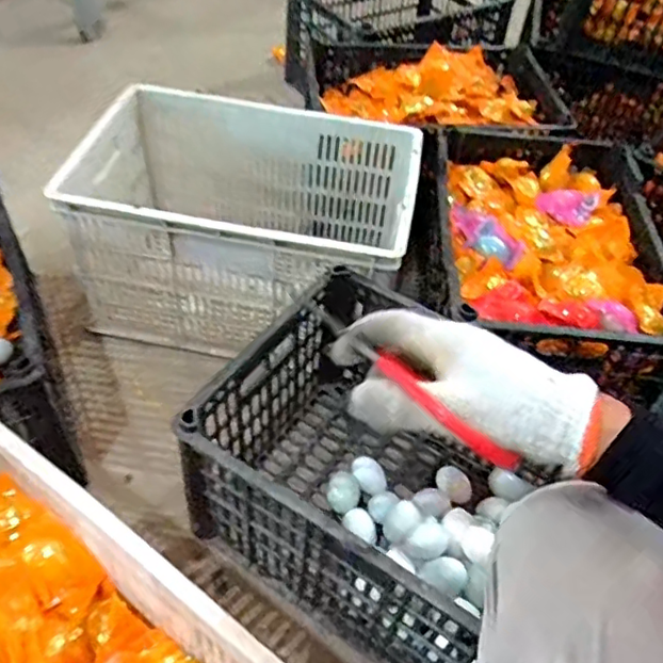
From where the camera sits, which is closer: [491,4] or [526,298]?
[526,298]

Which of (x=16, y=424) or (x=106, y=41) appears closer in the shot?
(x=16, y=424)

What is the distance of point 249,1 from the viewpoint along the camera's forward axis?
1900 millimetres

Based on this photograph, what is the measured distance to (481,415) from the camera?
1.129ft

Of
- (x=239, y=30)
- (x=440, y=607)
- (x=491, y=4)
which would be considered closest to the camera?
(x=440, y=607)

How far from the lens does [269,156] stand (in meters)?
1.08

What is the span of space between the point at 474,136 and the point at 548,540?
85.0cm

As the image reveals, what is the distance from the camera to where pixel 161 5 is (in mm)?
2018

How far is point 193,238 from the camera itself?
0.84 meters

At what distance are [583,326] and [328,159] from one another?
0.49 meters

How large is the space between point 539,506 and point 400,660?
404mm

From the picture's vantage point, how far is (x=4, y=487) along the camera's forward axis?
2.156 feet

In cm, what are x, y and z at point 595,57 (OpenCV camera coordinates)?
(53.7, -55.9, 131.1)

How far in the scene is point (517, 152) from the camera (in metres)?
1.07

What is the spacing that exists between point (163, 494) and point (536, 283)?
573mm

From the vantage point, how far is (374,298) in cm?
79.7

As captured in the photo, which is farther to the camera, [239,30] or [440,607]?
[239,30]

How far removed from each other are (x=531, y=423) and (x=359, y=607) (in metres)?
0.42

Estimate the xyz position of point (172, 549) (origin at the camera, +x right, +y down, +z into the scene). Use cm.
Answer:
(-19.4, 26.5, 78.3)

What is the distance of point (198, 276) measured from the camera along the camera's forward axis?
0.90 metres

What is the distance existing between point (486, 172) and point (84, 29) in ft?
3.85

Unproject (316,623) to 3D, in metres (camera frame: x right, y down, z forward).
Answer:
(-0.018, 0.335, 0.739)

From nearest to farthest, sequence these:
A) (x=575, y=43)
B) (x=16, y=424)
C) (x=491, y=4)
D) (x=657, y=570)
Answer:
(x=657, y=570)
(x=16, y=424)
(x=575, y=43)
(x=491, y=4)
